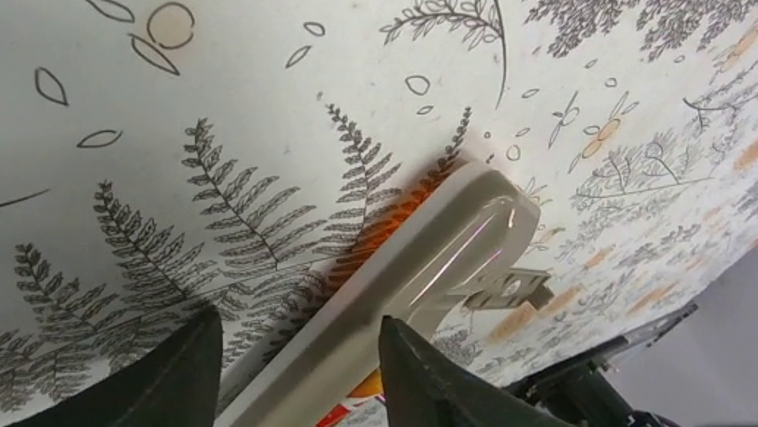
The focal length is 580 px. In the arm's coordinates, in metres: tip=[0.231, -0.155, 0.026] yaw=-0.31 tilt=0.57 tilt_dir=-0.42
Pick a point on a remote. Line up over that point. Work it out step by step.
Remote: at (361, 327)
Going straight down, the gripper lands at: (274, 292)
Error right in the picture ≈ 0.015 m
Error up in the picture ≈ -0.003 m
Picture right, in the arm's axes = (cos(yaw), sin(yaw)) = (cos(-0.31), sin(-0.31)) = (0.952, -0.305)
Picture up, in the arm's axes = (-sin(yaw), cos(yaw)) = (0.305, 0.952)
Move = error right × picture right + error up × picture up = 0.015 × (0.952, -0.305) + (-0.003) × (0.305, 0.952) = (0.013, -0.007) m
New position = tip + move = (0.231, -0.155) + (0.013, -0.007) = (0.244, -0.162) m
Length of the move = √(0.013² + (-0.007)²) = 0.015 m
Lined up already (within 0.02 m)? 0.015 < 0.02, so yes
